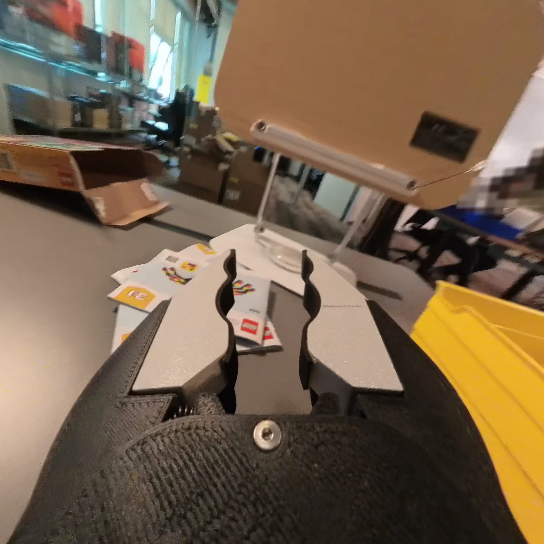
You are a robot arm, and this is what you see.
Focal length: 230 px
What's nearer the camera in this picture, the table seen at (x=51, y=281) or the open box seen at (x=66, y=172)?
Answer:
The table.
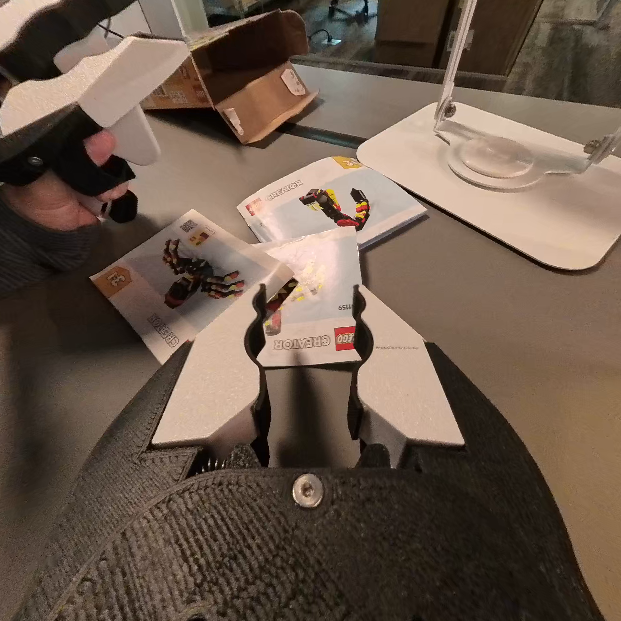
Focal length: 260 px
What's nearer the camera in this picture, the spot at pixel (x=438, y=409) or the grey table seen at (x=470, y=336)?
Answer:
The spot at pixel (x=438, y=409).
